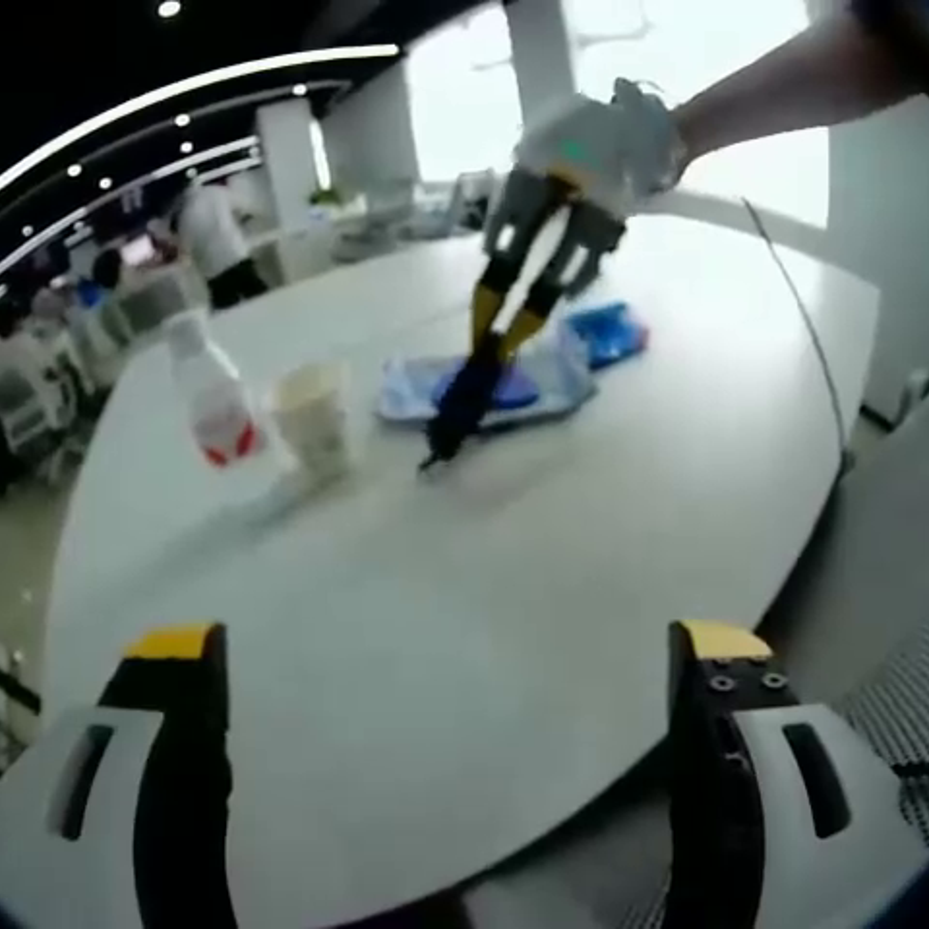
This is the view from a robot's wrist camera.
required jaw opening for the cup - 0.055 m.
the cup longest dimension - 0.099 m.
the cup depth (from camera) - 0.304 m.
